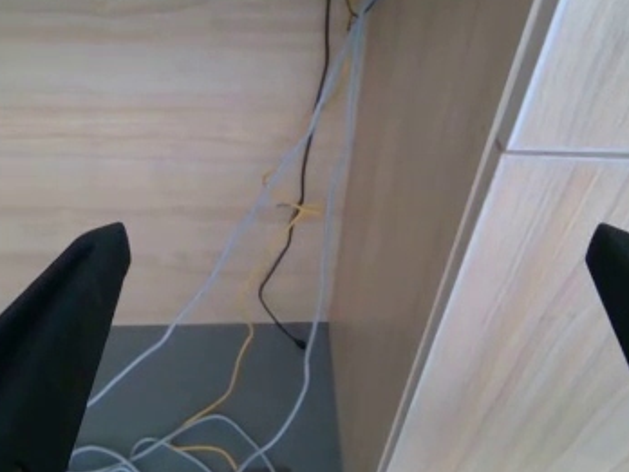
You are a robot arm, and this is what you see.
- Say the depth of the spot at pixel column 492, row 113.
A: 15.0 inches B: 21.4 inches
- A: 15.0 inches
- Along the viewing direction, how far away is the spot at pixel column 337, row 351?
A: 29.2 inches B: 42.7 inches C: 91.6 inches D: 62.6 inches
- B: 42.7 inches
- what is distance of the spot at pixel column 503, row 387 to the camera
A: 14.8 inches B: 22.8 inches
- B: 22.8 inches
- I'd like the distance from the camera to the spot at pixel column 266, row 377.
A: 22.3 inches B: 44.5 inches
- B: 44.5 inches
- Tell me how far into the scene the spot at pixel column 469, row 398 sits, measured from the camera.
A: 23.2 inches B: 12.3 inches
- A: 23.2 inches
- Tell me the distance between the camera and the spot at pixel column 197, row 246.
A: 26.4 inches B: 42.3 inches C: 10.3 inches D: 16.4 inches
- B: 42.3 inches
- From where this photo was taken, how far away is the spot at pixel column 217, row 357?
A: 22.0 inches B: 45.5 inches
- B: 45.5 inches
